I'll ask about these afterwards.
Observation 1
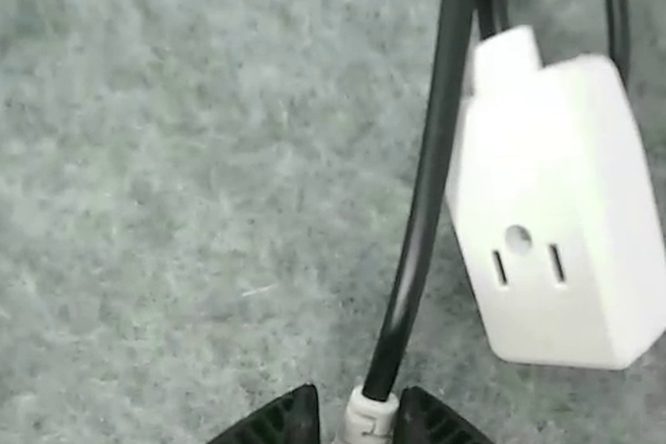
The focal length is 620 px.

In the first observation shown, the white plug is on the right.
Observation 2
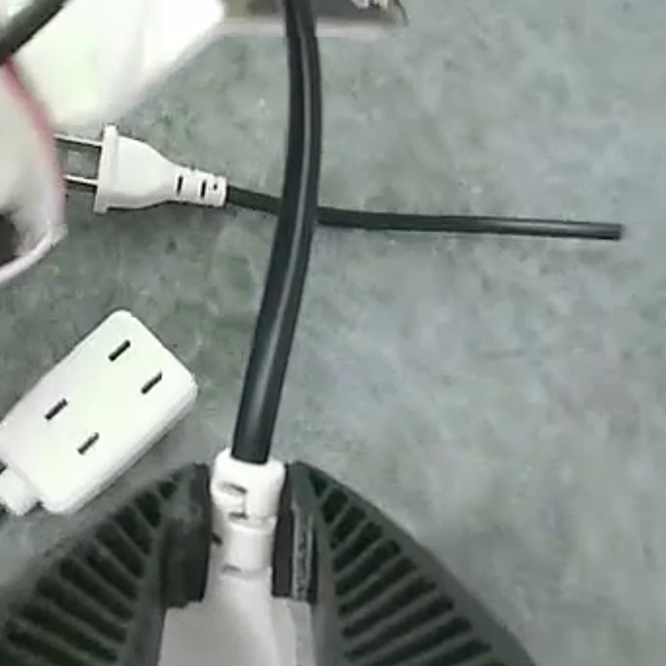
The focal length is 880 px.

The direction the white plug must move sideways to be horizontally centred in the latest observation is right.
